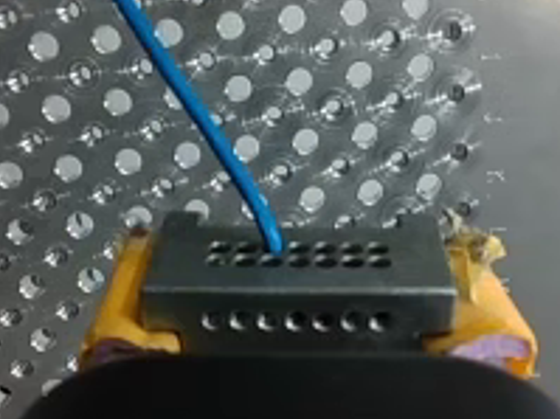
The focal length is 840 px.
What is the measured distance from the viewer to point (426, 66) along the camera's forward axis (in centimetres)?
27.7

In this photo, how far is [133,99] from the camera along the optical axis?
28.1cm

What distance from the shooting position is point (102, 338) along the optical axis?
0.394 feet

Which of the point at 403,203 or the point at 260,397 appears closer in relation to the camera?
the point at 260,397

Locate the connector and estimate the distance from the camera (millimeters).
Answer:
[288, 282], 119 millimeters

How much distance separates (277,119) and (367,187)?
39 mm

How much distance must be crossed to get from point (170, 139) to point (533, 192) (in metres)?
0.126

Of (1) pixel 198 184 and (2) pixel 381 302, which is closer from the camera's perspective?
(2) pixel 381 302

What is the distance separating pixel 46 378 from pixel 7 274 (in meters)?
0.042

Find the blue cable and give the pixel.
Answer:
[156, 49]

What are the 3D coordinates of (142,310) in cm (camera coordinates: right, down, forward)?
(-2.0, 1.5, 12.2)

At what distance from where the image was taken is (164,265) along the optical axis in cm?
12.2

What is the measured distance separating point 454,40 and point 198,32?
8.4 cm

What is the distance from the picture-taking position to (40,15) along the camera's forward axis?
10.74 inches

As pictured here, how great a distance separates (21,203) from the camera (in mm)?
289

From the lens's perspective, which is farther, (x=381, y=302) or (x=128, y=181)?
(x=128, y=181)

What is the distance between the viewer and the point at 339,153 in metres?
0.285

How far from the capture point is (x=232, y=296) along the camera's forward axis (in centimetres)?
11.8

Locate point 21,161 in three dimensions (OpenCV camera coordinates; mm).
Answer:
(-87, -16, 285)
